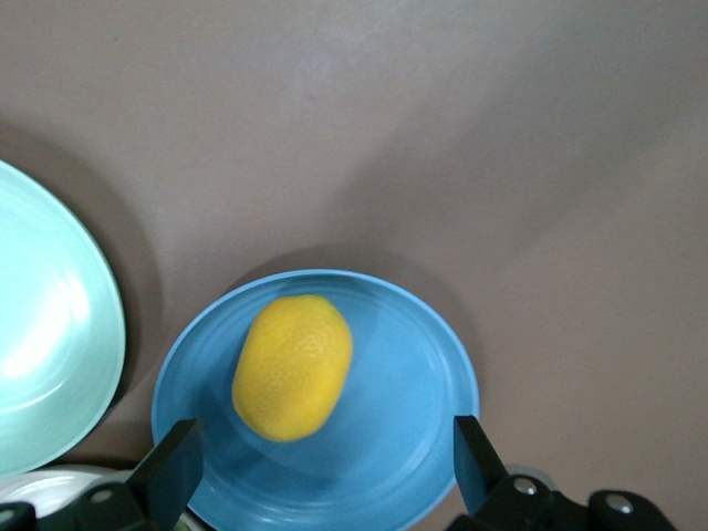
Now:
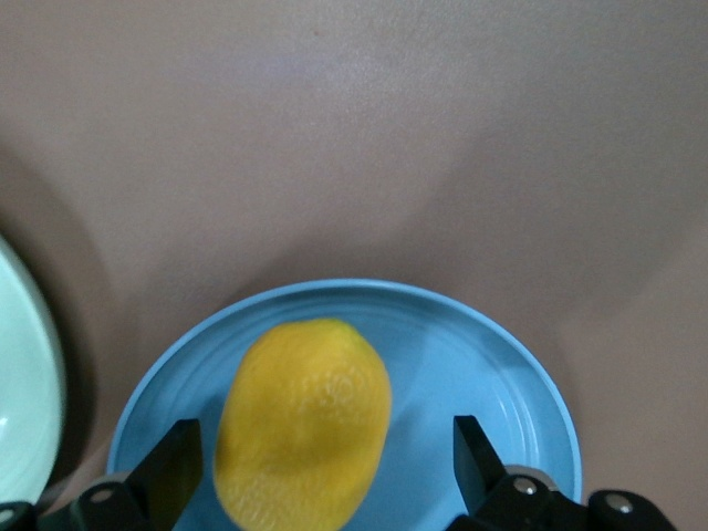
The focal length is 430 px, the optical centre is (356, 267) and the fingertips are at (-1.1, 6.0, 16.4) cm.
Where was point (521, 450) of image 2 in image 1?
[441, 394]
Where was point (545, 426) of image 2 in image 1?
[458, 376]
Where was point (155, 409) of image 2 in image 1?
[186, 356]
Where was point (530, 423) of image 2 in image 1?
[448, 374]
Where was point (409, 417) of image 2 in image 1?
[365, 366]
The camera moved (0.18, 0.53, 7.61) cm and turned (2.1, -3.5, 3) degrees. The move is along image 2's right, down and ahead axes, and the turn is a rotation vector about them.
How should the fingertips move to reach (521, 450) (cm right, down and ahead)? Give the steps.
Same point in image 1: (441, 394)
Lens distortion: small
Without the rotation = (441, 394) rotated by (-2.1, 3.5, -3) degrees = (477, 408)
Parallax in x = 477 - 521 = -44 px
Pixels from centre = 477 - 356 = 121 px
Depth = (focal length × move right - pixels from centre × move ahead) / parallax = (430 × 0.18 - 121 × 7.61) / (-44) = (77.4 - 920.81) / (-44) = -843.41 / (-44) = 19.2 cm
Right of the camera = (x - centre x) × depth / focal length = (521 - 356) × 19.2 / 430 = 7.4 cm
Down from the camera = (y - centre y) × depth / focal length = (450 - 267) × 19.2 / 430 = 8.2 cm
From the fingertips = (right, down, depth) - fingertips = (7.4, 8.2, 19.2) - (-1.1, 6.0, 16.4) = (8.5, 2.2, 2.8) cm
Between the fingers? no
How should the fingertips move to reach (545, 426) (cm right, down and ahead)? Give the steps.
Same point in image 1: (458, 376)
Lens distortion: small
Without the rotation = (458, 376) rotated by (-2.1, 3.5, -3) degrees = (494, 389)
Parallax in x = 494 - 545 = -51 px
Pixels from centre = 494 - 356 = 138 px
Depth = (focal length × move right - pixels from centre × move ahead) / parallax = (430 × 0.18 - 138 × 7.61) / (-51) = (77.4 - 1050.18) / (-51) = -972.78 / (-51) = 19.1 cm
Right of the camera ≈ 8.5 cm
Down from the camera ≈ 7.2 cm
From the fingertips = (right, down, depth) - fingertips = (8.5, 7.2, 19.1) - (-1.1, 6.0, 16.4) = (9.6, 1.2, 2.7) cm
Between the fingers? no
